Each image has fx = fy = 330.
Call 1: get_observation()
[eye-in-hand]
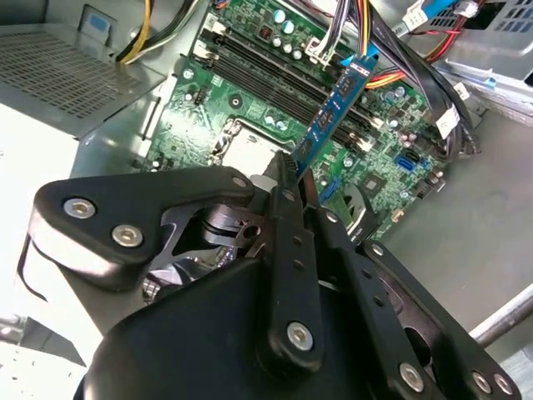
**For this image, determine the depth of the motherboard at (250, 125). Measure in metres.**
0.282 metres.

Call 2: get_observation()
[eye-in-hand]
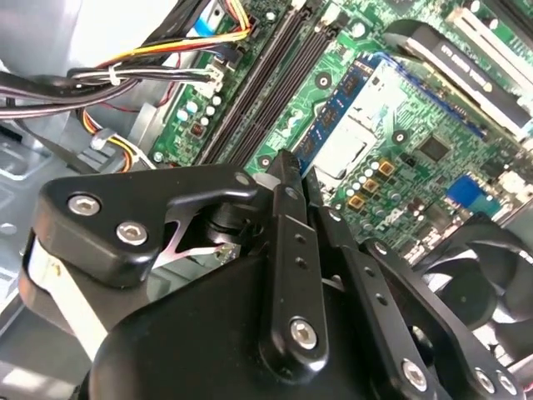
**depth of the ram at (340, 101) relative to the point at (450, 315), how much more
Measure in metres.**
0.053 metres.

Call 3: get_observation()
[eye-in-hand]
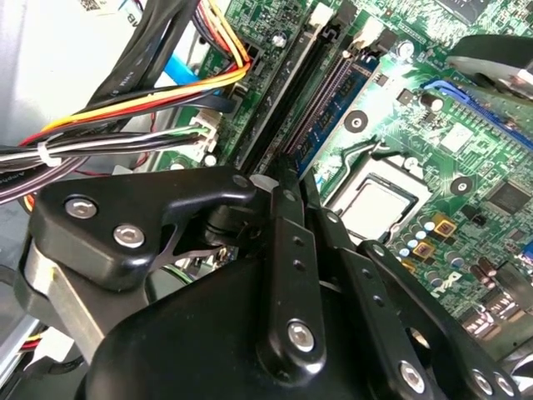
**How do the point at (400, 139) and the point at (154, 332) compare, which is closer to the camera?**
The point at (154, 332).

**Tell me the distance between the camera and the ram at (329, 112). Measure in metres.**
0.156 metres.

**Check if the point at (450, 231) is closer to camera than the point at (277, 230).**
No.

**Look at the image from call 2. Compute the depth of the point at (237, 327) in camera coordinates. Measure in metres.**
0.069 metres.

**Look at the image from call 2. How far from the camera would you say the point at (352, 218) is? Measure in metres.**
0.292 metres.

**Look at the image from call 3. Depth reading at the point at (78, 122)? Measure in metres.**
0.116 metres.

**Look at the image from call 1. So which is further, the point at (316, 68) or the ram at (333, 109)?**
The point at (316, 68).

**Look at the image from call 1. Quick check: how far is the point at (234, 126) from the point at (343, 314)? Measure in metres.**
0.222 metres.

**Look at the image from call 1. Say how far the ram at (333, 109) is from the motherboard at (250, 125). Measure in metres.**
0.138 metres.

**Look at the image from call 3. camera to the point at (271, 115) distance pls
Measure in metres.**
0.157 metres.

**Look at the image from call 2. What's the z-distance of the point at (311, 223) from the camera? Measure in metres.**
0.126 metres.

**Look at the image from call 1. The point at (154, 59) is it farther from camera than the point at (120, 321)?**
Yes.

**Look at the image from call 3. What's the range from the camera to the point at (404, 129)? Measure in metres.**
0.170 metres.

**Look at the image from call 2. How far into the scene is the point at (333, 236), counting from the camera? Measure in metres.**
0.115 metres.

